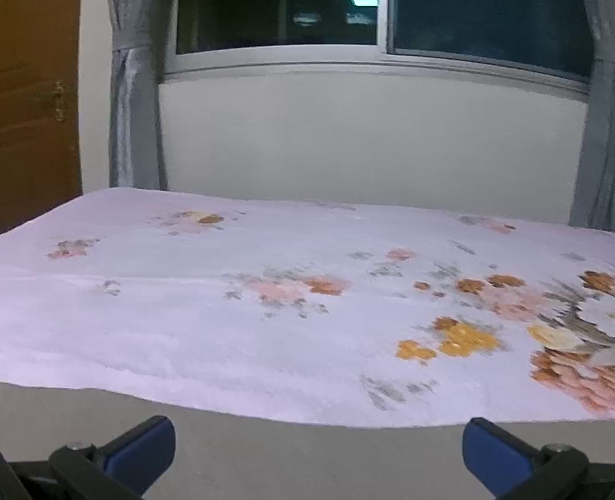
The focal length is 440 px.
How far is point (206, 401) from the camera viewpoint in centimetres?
32.0

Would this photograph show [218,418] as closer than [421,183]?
Yes

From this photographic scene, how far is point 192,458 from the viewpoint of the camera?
0.829ft

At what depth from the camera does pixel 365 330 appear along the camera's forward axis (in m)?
0.435

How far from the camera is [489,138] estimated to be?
1393 millimetres

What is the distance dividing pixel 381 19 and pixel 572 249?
107.7 centimetres

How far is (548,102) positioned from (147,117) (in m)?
1.417

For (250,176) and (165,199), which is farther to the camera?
(250,176)

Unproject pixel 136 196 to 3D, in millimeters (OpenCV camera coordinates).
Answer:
(-464, -157, 1144)

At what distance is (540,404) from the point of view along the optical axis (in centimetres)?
30.6

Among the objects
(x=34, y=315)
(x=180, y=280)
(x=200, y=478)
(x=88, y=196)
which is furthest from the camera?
(x=88, y=196)

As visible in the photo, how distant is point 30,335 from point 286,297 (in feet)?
1.007

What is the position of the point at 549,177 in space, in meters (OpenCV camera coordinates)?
(0.838, -0.281, 1.381)

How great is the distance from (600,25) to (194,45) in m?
1.470

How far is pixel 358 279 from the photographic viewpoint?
22.31 inches

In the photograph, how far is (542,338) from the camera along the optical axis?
415mm

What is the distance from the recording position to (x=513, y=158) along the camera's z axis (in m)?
1.391

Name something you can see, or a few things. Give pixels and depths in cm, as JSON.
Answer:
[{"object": "pant leg", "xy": [320, 466], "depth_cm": 25.1}]
